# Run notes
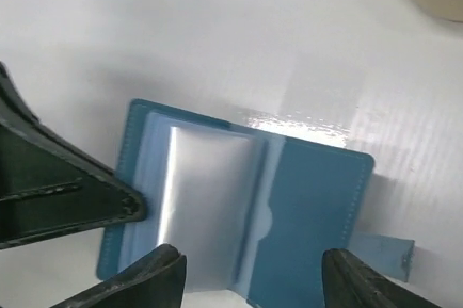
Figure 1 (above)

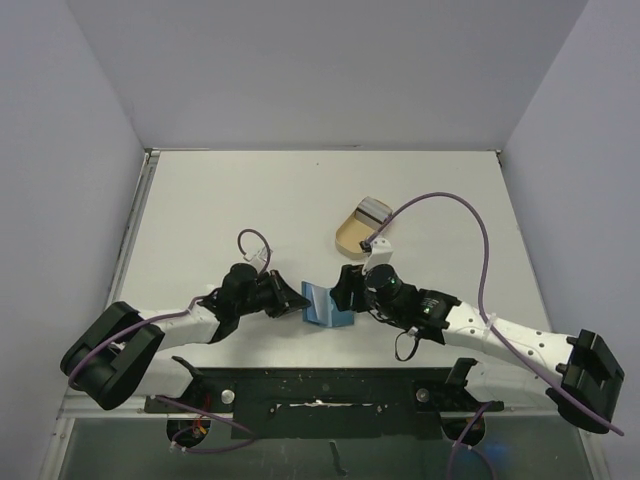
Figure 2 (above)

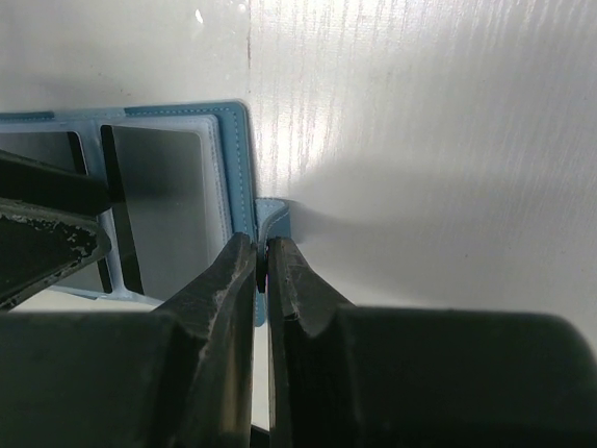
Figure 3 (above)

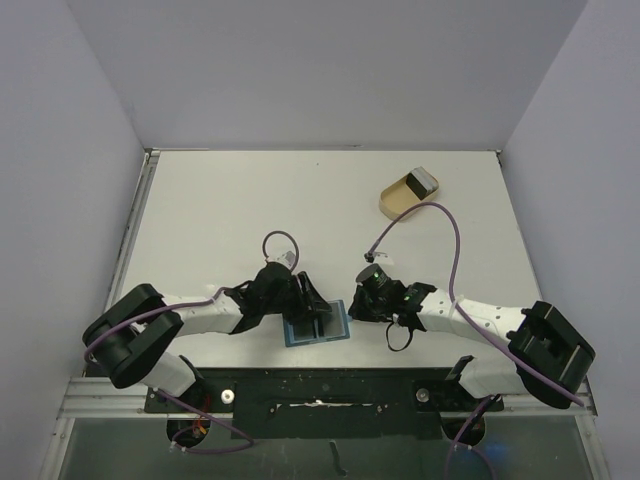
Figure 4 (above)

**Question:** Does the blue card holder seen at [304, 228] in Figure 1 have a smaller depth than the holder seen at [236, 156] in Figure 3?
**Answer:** No

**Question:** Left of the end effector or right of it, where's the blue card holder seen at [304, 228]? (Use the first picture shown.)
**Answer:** Right

